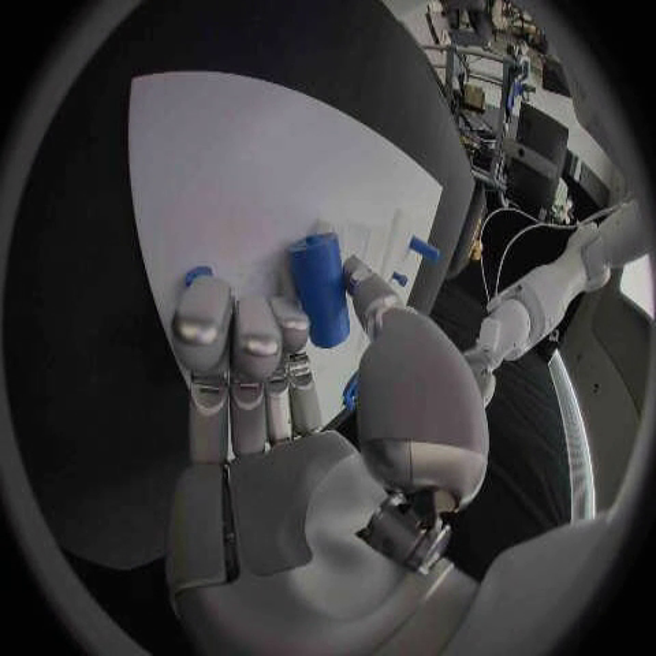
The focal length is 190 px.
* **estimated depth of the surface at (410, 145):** 5.9 inches
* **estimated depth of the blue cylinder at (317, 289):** 4.7 inches
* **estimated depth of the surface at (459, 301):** 72.4 inches
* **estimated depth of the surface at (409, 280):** 12.0 inches
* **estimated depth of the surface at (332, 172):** 4.4 inches
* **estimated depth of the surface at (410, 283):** 12.6 inches
